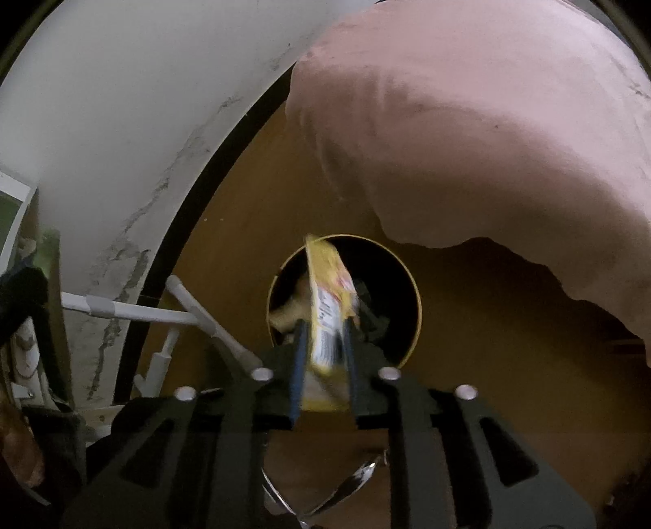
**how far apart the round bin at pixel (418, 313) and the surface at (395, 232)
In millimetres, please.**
Approx. 139 mm.

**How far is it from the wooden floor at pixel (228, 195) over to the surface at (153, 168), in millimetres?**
Approx. 296 mm.

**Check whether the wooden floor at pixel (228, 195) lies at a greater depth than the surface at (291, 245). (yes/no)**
Yes.

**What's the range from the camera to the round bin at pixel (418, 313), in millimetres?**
Approx. 332 mm.

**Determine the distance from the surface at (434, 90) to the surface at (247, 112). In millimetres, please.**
Approx. 811 mm.

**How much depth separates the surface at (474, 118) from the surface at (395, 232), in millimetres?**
Approx. 204 mm.

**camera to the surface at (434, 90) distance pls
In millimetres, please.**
Approx. 210 mm.

